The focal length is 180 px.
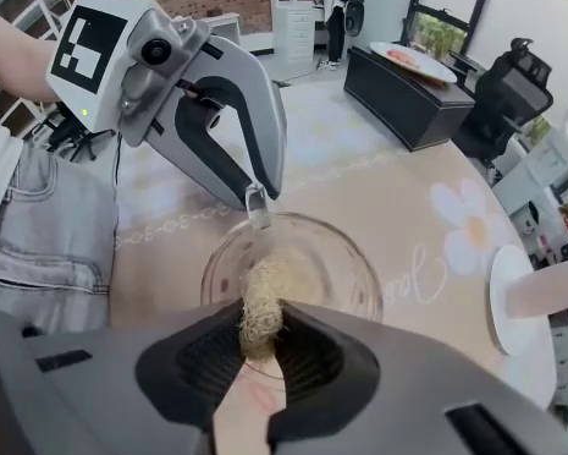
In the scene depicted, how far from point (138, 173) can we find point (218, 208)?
0.17 m

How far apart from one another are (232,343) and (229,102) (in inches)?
5.81

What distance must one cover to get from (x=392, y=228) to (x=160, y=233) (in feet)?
0.92

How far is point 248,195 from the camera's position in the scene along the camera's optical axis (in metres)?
0.12

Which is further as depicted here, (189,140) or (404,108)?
(404,108)

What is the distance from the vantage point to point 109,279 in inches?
6.39

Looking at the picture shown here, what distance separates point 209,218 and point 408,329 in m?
0.25

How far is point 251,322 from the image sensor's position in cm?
8.9

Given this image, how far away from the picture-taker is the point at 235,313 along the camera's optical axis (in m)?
0.09

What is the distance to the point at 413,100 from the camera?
204mm

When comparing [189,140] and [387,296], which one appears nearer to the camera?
[189,140]

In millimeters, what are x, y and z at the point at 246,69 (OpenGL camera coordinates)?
(-21, 95, -87)

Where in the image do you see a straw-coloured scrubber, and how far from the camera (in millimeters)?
(263, 308), 92 millimeters

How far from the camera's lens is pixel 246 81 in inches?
3.53

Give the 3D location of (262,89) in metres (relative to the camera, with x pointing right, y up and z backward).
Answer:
(-0.012, 0.081, -0.092)

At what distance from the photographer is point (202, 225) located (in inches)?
7.98

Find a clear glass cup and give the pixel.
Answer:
(334, 272)

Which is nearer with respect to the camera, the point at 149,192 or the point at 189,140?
the point at 189,140

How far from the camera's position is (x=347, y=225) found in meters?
0.21
